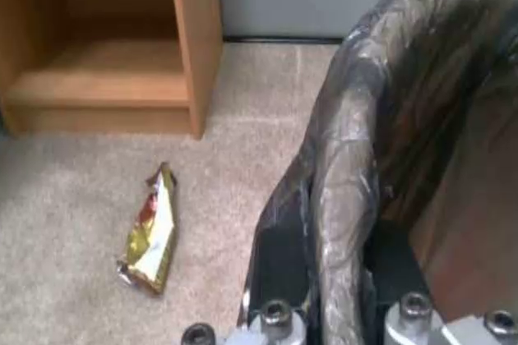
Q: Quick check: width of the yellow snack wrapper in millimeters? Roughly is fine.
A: 70
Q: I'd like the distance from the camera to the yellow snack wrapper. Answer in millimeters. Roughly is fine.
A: 651
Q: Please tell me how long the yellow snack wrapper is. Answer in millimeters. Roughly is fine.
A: 178
